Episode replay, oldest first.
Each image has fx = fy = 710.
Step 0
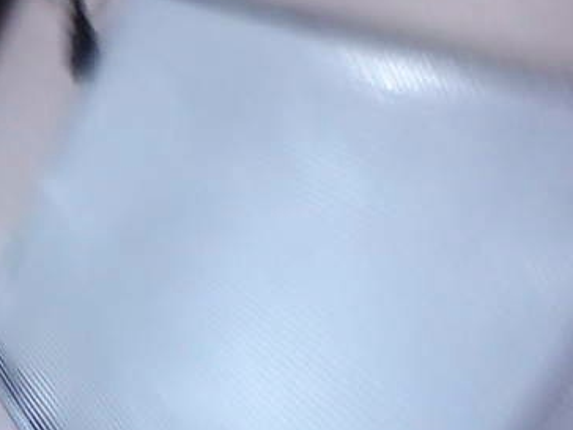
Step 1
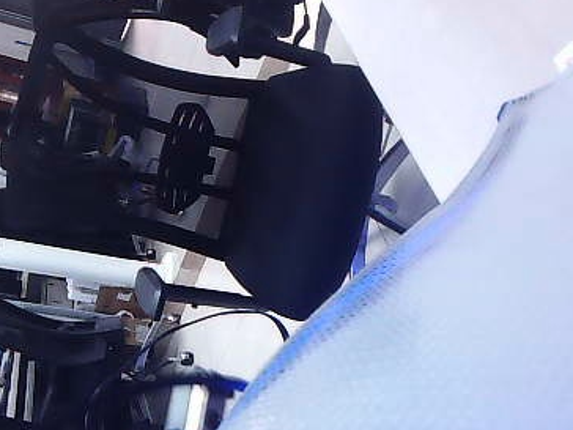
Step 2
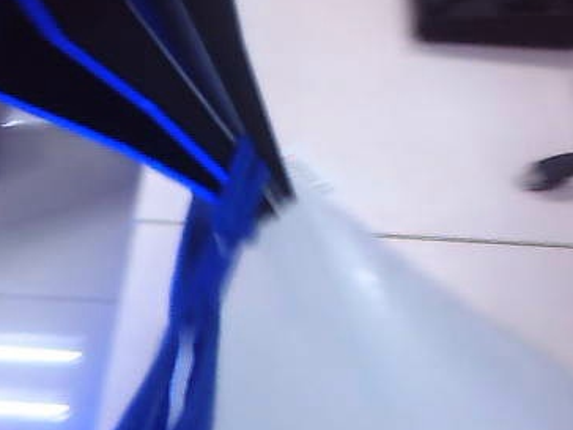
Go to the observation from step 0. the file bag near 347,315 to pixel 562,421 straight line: 3.0 inches
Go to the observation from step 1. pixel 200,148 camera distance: 65.4 inches
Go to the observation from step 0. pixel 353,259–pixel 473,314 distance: 1.9 inches
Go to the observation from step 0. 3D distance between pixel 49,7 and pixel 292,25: 9.9 inches
